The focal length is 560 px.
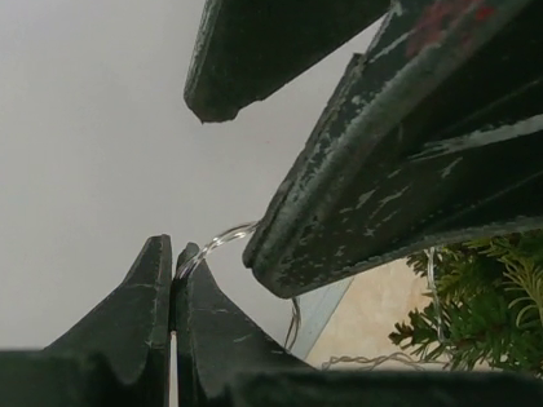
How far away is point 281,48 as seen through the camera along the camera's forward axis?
0.122 m

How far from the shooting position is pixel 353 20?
4.86 inches

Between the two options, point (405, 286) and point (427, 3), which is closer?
point (427, 3)

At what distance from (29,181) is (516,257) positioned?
37.0cm

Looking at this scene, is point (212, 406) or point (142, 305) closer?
point (212, 406)

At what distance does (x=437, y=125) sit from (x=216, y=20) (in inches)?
2.08

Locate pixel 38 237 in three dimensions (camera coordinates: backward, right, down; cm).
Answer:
(-45.7, -20.1, 2.9)

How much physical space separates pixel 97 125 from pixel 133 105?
0.122 ft

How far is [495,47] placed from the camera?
0.069m

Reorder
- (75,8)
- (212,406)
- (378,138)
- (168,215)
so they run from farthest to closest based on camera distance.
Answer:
(168,215) > (75,8) > (378,138) > (212,406)

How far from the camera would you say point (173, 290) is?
0.356 ft

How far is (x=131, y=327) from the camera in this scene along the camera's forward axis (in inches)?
3.43

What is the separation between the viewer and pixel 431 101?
0.240 feet

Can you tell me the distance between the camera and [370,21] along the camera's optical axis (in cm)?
12.6

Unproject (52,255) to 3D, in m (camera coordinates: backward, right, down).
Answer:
(-0.472, -0.194, 0.046)

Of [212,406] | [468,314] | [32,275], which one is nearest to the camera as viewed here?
[212,406]

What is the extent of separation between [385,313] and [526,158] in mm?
582

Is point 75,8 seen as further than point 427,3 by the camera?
Yes

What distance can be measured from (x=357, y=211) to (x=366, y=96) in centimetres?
2.2

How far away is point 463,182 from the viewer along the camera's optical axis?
0.091 metres

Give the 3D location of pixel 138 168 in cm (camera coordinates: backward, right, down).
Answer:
(-49.7, -12.1, -3.2)

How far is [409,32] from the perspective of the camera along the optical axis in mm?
65

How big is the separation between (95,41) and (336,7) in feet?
1.171
